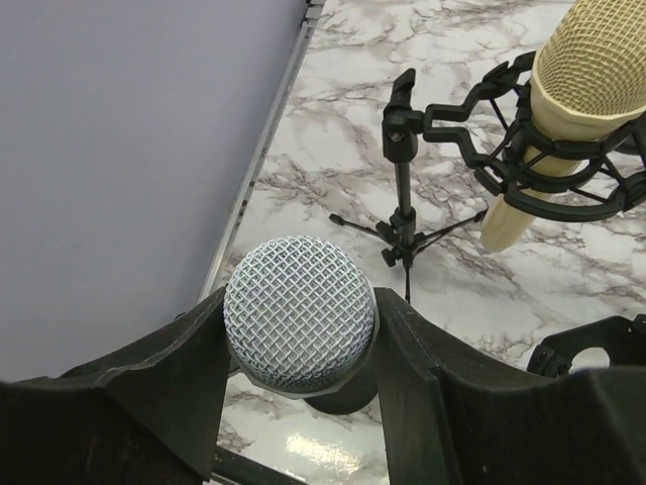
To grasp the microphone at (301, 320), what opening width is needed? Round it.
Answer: About 2 in
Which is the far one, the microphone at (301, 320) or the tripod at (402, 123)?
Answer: The tripod
